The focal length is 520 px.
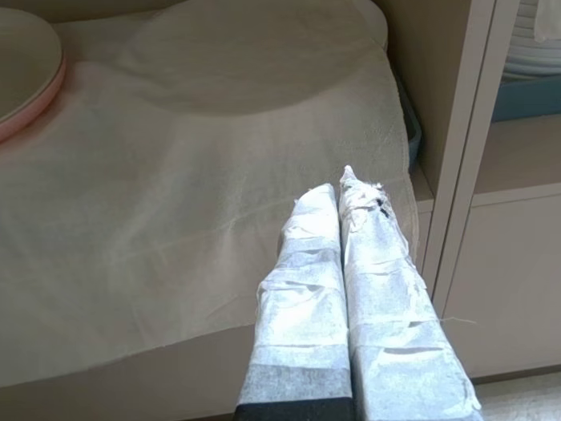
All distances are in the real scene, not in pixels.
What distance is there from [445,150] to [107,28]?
1.140ft

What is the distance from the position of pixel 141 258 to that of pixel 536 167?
1.071ft

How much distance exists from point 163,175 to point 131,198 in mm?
29

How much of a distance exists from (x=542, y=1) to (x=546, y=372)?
494 mm

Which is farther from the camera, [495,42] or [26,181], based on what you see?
[26,181]

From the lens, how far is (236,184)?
1.261 ft

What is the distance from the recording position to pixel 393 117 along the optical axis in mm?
387

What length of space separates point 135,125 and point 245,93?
3.53 inches

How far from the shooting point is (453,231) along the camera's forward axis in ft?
1.405

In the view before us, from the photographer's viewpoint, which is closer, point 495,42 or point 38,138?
point 495,42

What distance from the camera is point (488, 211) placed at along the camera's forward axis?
0.418m

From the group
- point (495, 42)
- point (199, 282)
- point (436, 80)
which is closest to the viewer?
point (495, 42)

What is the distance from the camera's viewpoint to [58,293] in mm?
400

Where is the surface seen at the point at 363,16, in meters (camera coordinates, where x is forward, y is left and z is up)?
(0.462, -0.075, 0.173)

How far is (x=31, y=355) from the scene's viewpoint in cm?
44.5

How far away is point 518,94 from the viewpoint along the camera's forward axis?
443 millimetres

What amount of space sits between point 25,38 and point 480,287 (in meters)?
0.490

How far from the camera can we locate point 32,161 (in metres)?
0.401

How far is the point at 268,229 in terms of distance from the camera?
1.298 ft

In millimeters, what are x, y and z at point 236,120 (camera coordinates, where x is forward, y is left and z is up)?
(379, 32, 65)

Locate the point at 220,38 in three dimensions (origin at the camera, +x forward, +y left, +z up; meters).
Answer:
(0.472, 0.054, 0.156)

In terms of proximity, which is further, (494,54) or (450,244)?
(450,244)

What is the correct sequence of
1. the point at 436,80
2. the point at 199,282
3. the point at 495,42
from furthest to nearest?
1. the point at 199,282
2. the point at 436,80
3. the point at 495,42
